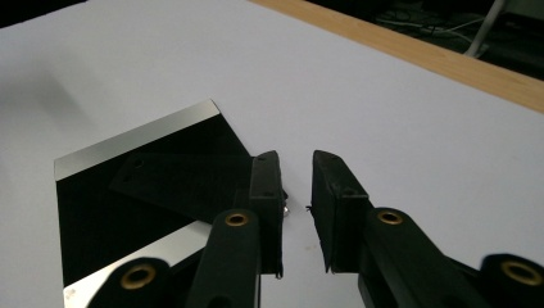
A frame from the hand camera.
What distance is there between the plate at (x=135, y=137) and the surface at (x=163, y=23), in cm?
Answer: 25.8 cm
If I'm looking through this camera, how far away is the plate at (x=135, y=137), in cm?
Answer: 28.5 cm
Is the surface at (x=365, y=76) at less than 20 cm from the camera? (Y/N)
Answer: N
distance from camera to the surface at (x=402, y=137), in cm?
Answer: 26.2 cm
